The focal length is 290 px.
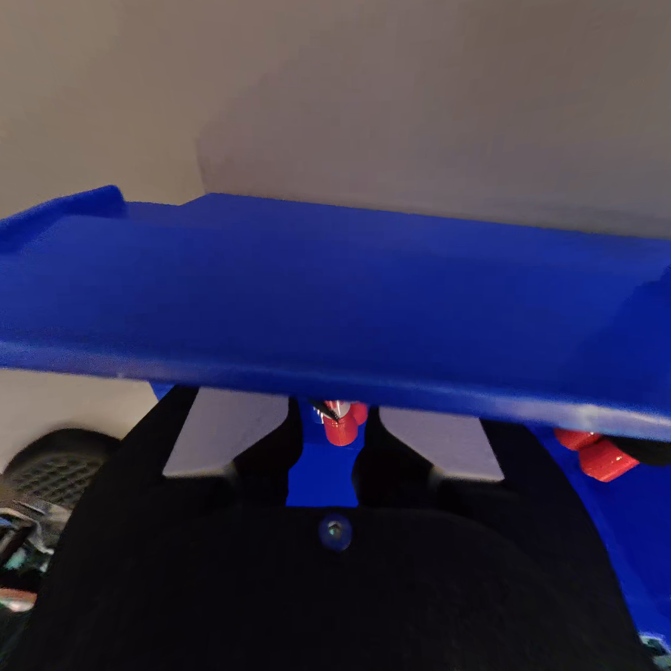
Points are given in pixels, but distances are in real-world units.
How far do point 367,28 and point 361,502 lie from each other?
0.650 ft

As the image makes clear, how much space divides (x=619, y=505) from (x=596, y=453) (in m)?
0.079

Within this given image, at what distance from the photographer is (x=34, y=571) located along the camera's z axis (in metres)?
1.118

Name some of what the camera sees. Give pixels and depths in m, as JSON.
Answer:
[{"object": "blue bin", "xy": [324, 292], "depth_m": 0.060}]

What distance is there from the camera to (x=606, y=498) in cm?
21.3

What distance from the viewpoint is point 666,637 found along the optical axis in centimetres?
16.8

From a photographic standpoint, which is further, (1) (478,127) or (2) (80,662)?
(1) (478,127)

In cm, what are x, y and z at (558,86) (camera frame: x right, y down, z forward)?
(7.0, -7.9, 9.1)

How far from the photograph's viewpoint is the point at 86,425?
0.248 metres

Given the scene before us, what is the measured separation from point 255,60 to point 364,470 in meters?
0.179

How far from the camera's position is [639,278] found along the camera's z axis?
0.077m

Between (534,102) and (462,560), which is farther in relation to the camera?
(534,102)

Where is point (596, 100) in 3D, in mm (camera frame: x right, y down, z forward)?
(84, -75, 93)

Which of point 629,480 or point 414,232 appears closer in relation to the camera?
point 414,232

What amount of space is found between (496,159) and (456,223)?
0.083 ft

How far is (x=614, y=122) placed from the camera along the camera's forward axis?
96mm

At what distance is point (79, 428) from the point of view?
0.251 m

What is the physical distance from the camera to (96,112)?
10.2 cm
